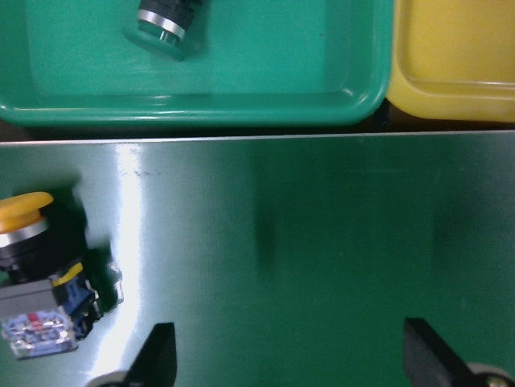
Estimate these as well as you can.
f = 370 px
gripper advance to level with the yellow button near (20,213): 0.6 in
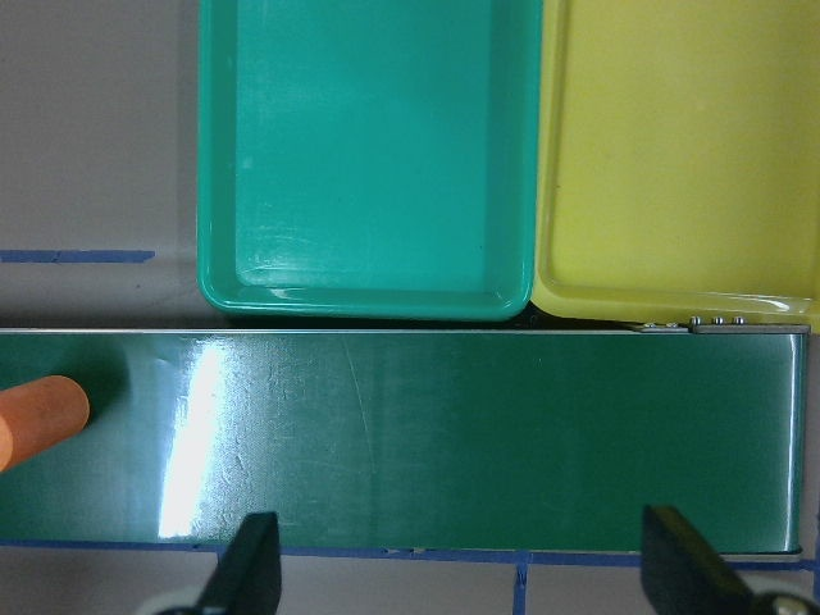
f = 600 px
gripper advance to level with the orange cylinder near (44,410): 8.3 in
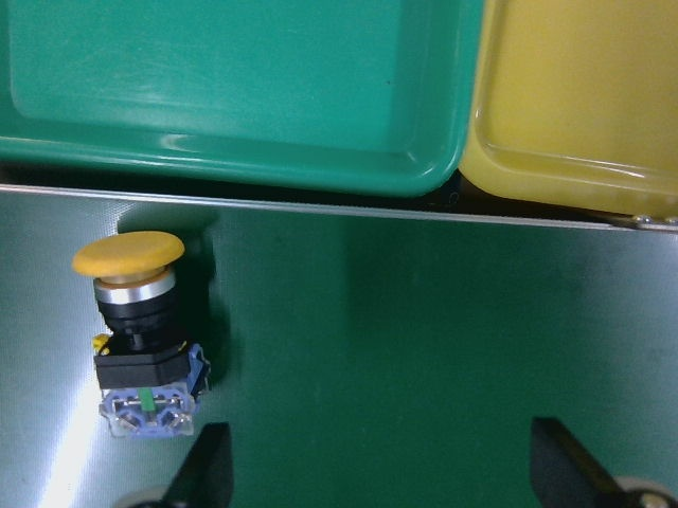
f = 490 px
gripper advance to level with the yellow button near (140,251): 1.0 in
